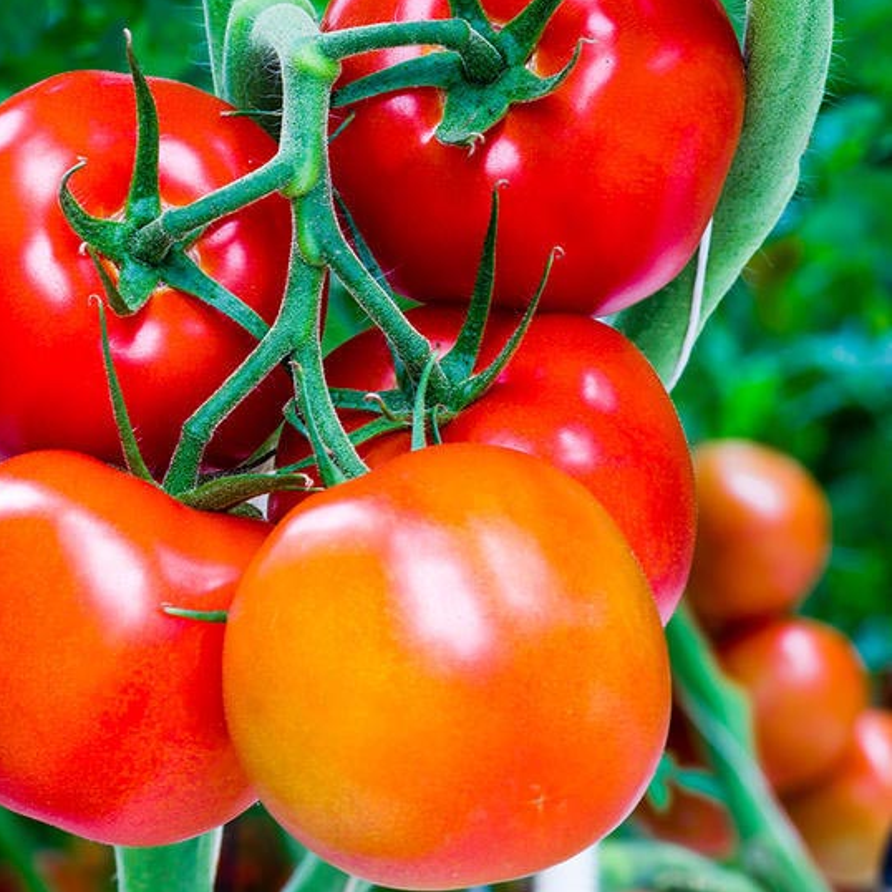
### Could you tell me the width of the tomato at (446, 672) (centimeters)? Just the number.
6.9

